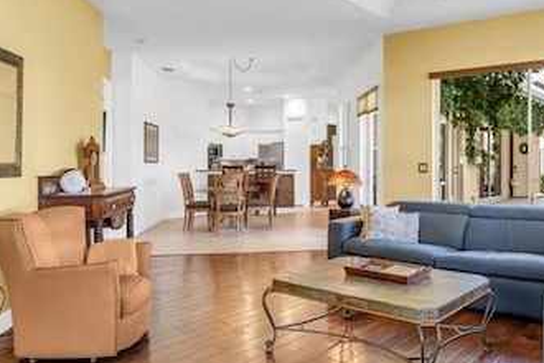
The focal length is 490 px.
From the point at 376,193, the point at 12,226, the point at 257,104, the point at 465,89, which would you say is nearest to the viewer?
the point at 12,226

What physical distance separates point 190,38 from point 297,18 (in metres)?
1.88

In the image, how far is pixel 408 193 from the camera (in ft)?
20.4

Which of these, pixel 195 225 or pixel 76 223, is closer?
pixel 76 223

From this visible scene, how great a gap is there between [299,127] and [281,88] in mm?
1690

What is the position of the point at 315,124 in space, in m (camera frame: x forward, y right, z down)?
(12.53, 1.17, -1.46)

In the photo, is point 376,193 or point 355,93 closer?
point 376,193

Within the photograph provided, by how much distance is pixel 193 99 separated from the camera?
10982 mm

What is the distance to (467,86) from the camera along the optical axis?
5840 mm

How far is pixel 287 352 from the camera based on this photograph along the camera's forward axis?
3298 millimetres

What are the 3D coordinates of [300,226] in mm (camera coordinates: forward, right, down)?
(9119, 577, 817)

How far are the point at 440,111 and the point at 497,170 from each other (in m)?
1.02

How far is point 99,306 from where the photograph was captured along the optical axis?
3219 millimetres

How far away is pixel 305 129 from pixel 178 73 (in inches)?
152

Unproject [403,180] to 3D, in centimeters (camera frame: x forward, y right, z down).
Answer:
(625, 172, -1)

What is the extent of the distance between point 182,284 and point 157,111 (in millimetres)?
5156

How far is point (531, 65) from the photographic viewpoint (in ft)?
16.5

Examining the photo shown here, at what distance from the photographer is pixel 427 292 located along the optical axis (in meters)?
2.80

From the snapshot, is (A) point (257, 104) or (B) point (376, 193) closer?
(B) point (376, 193)

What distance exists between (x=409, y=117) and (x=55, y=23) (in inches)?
157

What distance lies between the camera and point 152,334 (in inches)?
150

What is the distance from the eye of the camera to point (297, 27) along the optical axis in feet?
19.9

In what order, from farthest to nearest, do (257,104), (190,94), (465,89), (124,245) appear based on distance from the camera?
(257,104) > (190,94) > (465,89) > (124,245)
